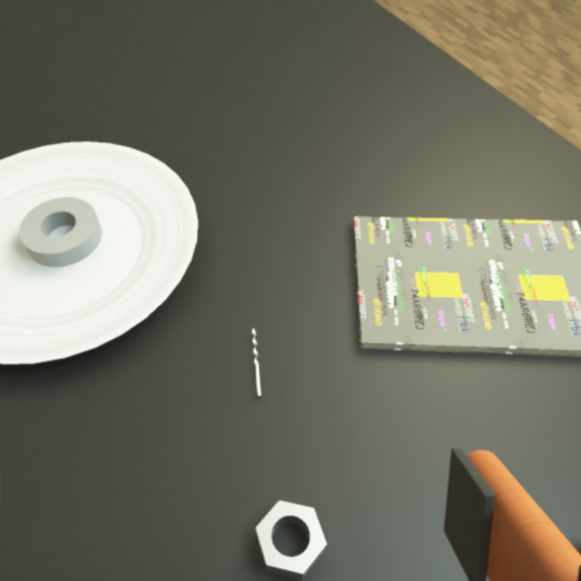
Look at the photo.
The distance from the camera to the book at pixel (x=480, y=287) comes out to 46.5 centimetres.
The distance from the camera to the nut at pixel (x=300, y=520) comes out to 35.5 centimetres.
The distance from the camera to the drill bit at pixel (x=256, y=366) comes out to 43.5 centimetres.
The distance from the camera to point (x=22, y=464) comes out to 39.9 centimetres.
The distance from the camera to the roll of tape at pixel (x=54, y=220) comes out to 52.1 centimetres.
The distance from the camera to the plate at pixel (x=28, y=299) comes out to 48.1 centimetres.
